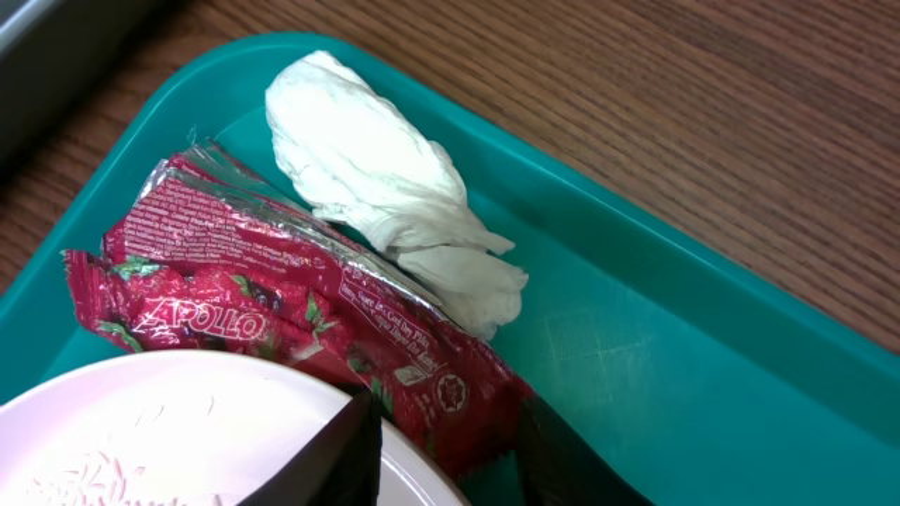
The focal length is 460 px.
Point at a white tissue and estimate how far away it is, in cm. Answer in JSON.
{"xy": [376, 177], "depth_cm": 11.6}
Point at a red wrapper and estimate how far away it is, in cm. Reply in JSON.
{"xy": [227, 273], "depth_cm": 12.5}
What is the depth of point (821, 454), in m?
0.124
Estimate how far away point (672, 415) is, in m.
0.128
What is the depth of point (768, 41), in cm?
14.6
